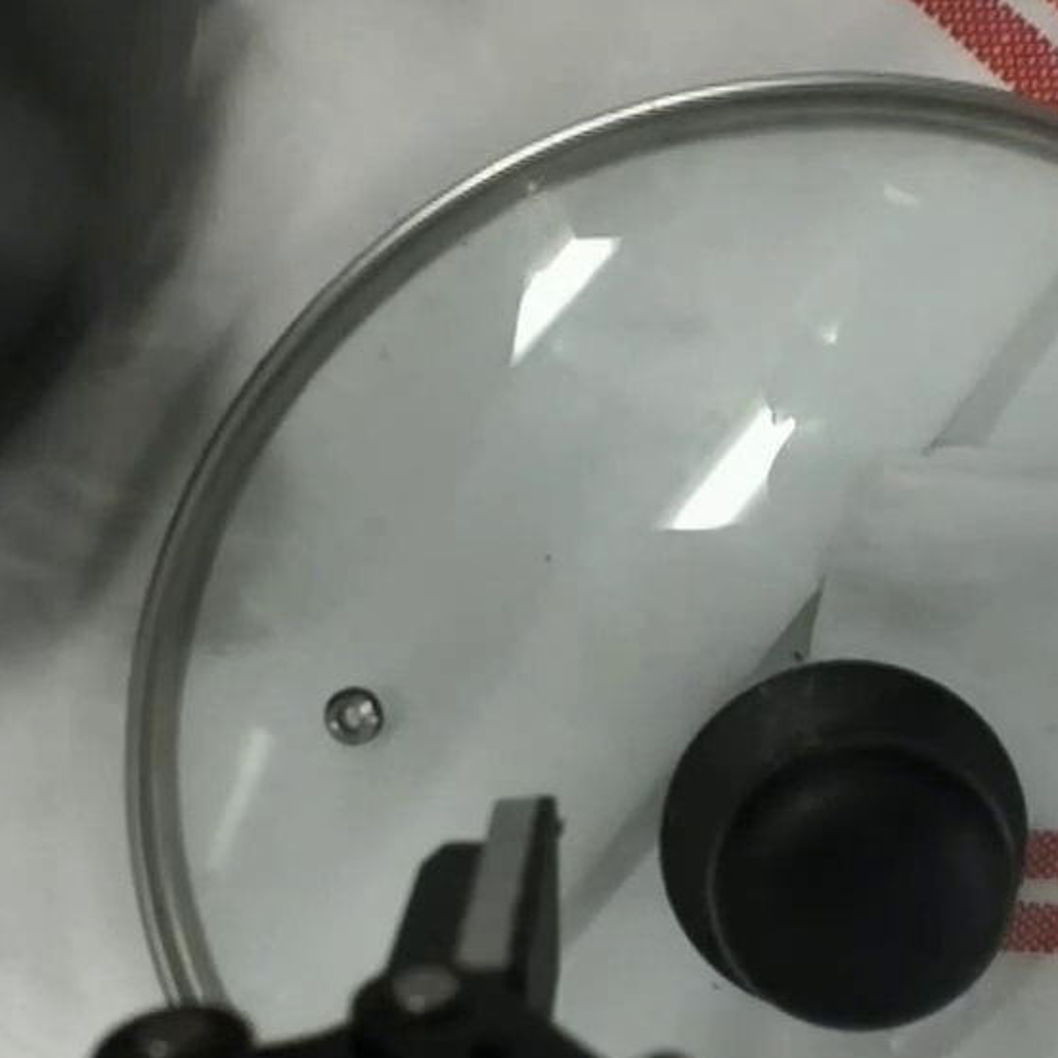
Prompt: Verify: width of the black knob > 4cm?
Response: Yes

